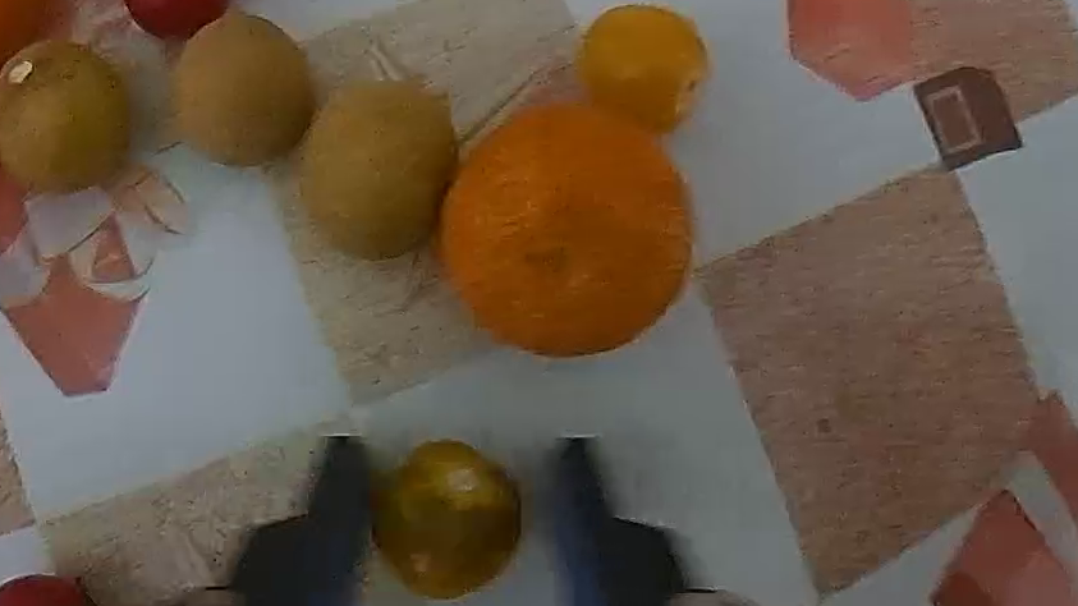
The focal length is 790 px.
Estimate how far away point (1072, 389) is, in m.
0.13
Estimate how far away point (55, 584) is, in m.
0.11
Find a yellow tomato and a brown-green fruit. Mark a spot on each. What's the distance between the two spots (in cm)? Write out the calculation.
Yellow tomato: at (448, 518), depth ~ 10.9 cm
Brown-green fruit: at (379, 169), depth ~ 11.5 cm
Offset in the image plane ~ 5.1 cm
Depth offset = 11.5 - 10.9 = 0.6 cm
Straight-line distance = sqrt(offset in the image plane**2 + depth offset**2) = sqrt(5.1**2 + 0.6**2) = 5.1 cm
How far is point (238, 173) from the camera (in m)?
0.14
